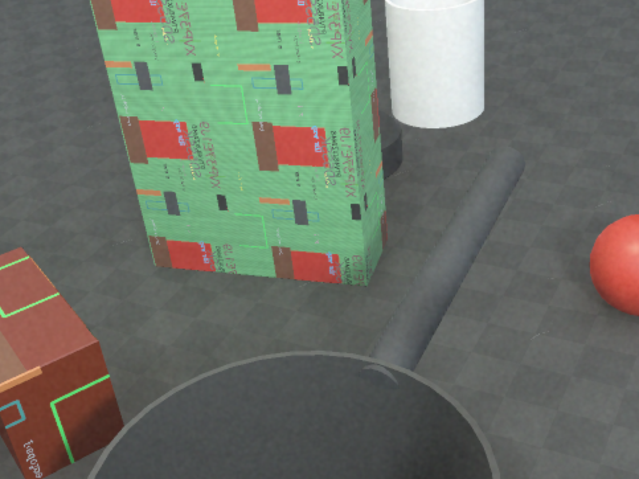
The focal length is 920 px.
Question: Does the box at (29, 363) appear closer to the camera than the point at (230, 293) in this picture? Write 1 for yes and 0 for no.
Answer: 1

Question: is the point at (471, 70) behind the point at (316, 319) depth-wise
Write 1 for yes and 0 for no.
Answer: 1

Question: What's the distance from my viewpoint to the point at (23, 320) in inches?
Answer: approx. 20.5 in

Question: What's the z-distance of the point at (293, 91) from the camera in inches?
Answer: approx. 22.4 in

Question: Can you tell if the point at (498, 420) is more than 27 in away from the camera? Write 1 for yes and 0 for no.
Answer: 0

